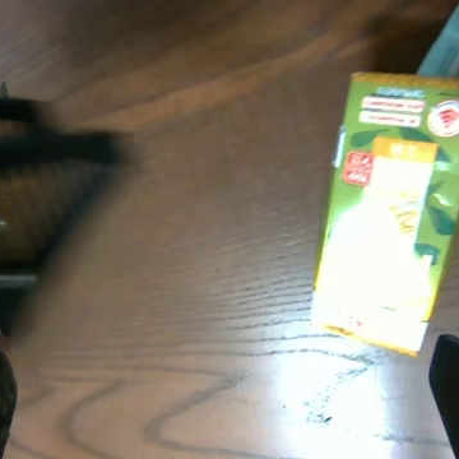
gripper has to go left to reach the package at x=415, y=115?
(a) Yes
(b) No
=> (b) No
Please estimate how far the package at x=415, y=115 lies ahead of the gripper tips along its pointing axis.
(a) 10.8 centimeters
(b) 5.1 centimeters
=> (a) 10.8 centimeters
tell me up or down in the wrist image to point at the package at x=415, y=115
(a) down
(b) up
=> (b) up
